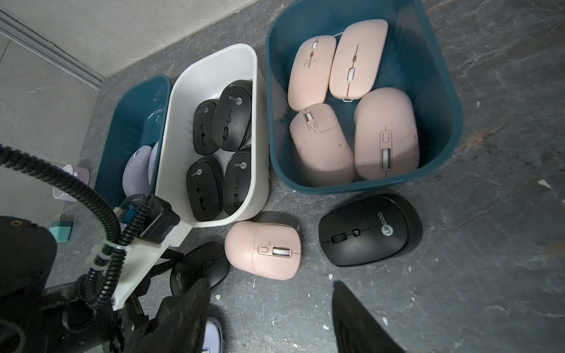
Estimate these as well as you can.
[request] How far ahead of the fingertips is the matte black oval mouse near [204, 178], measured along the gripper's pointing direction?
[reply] Roughly 199 mm ahead of the tips.
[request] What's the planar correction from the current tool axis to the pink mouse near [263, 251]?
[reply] Move 11 mm left and 85 mm down.
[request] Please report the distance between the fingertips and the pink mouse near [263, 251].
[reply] 134 mm from the fingertips.
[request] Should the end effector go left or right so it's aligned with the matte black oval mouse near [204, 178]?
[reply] I'm going with left.
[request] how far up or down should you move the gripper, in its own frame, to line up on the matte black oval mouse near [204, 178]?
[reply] Go 46 mm down.
